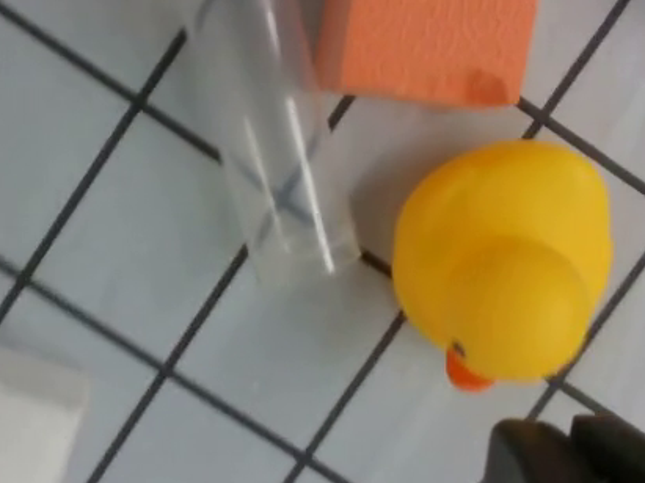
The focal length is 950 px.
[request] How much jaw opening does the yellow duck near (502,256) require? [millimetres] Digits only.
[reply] 46
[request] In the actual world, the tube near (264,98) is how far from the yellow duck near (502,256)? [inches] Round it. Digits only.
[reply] 3
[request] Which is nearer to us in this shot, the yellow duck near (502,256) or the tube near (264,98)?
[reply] yellow duck
